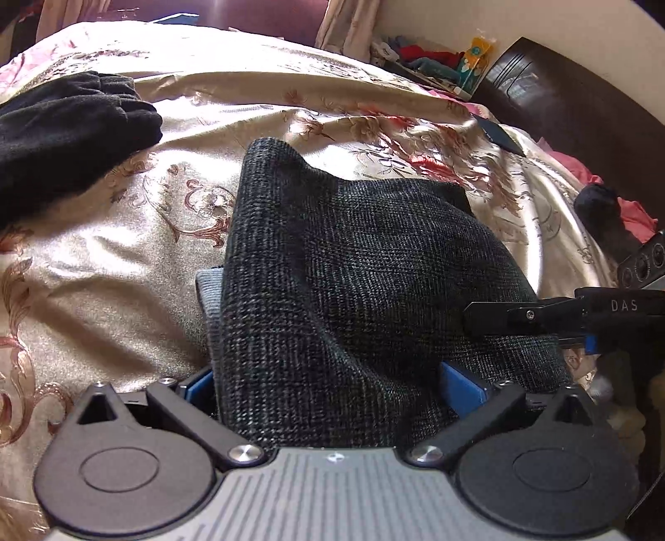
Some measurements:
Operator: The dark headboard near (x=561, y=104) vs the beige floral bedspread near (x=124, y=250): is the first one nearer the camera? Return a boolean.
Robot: false
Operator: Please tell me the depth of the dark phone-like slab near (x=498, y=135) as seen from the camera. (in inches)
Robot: 33.9 in
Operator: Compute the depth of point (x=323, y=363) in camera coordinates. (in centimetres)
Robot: 11.1 cm
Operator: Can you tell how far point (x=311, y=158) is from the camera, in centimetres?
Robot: 26.9 cm
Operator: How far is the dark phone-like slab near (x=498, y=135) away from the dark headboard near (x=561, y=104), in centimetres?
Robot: 49.6 cm
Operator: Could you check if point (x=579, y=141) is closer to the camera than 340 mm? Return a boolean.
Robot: false
